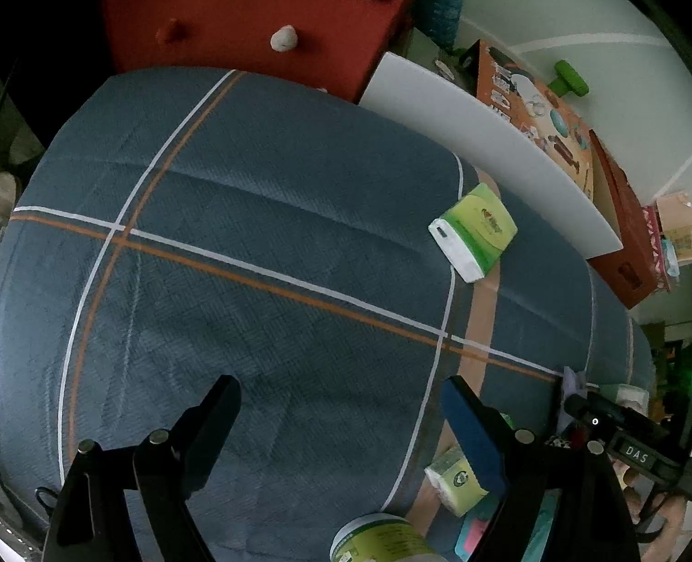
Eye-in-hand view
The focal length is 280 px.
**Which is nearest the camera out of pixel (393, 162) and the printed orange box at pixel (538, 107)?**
Pixel (393, 162), it seems.

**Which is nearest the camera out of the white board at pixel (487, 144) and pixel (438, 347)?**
Pixel (438, 347), it seems.

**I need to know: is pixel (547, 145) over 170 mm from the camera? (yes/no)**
yes

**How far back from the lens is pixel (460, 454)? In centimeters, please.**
The camera is 13.9 cm from pixel (460, 454).

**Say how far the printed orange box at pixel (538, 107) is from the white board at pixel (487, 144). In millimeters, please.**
I'd say 154 mm.

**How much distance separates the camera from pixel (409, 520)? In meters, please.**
About 0.136 m from the camera.

